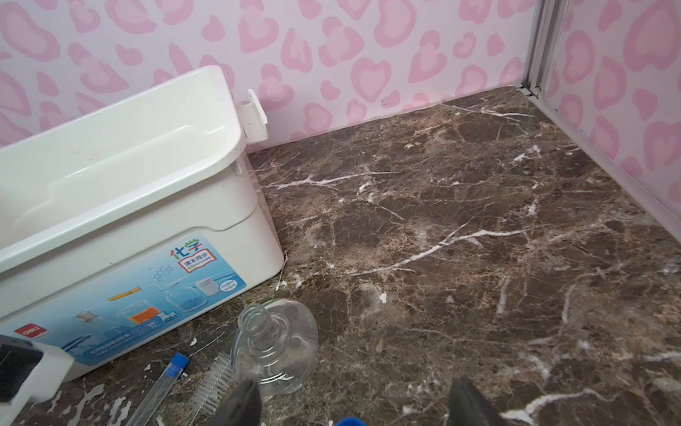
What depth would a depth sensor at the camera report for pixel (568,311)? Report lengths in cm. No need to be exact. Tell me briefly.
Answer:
26cm from the camera.
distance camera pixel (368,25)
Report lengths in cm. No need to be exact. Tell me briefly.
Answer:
Roughly 49cm from the viewpoint.
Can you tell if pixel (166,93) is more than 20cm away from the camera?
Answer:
Yep.
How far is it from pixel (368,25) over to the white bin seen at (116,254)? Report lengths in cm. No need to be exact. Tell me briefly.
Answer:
approx 46cm
